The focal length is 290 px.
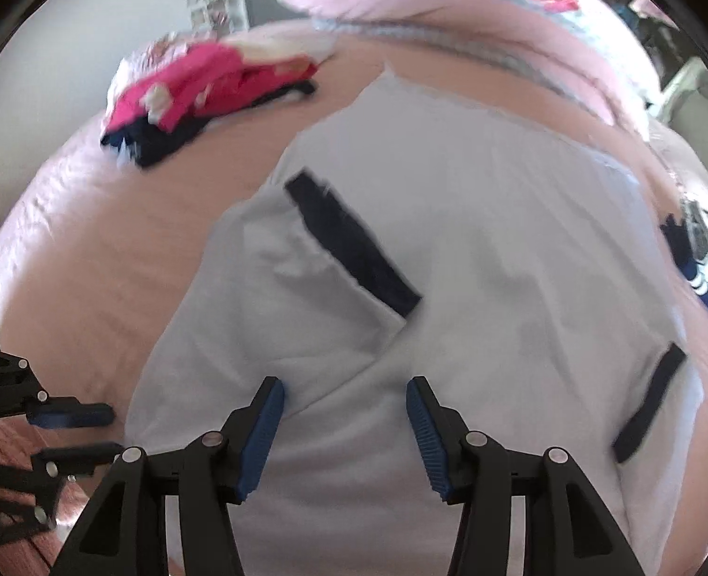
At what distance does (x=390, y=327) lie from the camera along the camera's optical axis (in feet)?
0.453

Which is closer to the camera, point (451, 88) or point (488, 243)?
point (488, 243)

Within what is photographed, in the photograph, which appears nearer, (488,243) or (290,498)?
(290,498)

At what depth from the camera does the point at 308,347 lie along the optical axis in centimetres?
13.7

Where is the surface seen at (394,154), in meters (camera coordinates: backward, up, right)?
(-0.227, 0.115, 0.035)

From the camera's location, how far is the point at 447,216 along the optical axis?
189 mm

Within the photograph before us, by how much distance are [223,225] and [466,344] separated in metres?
0.166

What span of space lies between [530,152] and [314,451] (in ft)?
1.073

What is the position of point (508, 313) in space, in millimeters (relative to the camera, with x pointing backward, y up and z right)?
(-151, -13, 90)

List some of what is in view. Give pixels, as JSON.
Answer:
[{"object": "pink bedsheet", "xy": [92, 263]}]

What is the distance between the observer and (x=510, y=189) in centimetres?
20.7

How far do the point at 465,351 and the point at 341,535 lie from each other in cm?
11.0

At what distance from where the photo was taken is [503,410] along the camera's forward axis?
0.402ft

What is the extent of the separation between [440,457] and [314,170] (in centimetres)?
21.0

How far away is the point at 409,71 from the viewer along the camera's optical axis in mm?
361

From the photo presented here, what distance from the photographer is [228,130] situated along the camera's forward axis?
26.8 centimetres

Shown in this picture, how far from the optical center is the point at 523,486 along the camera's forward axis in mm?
58

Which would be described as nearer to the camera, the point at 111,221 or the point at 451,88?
the point at 111,221
